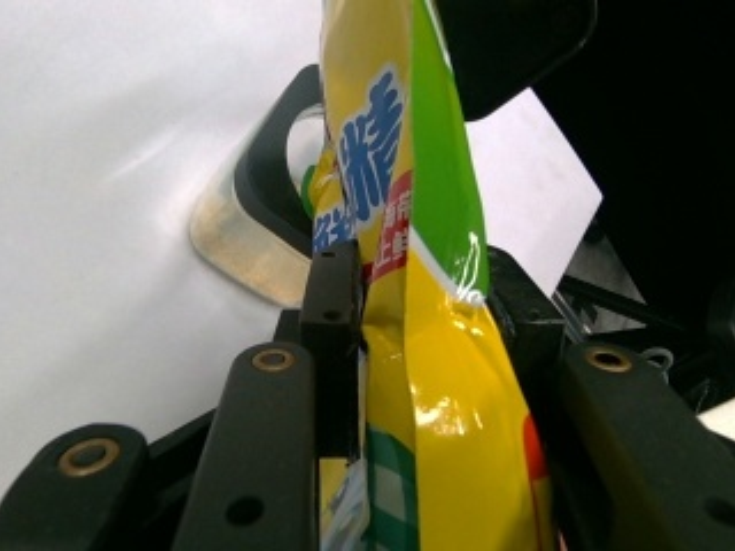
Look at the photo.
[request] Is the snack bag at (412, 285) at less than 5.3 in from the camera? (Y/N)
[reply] Y
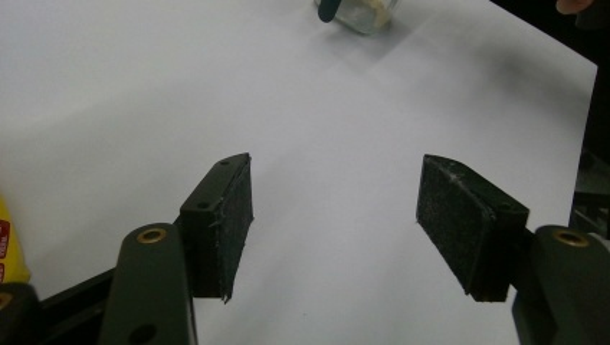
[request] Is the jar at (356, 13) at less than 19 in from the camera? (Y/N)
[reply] Y
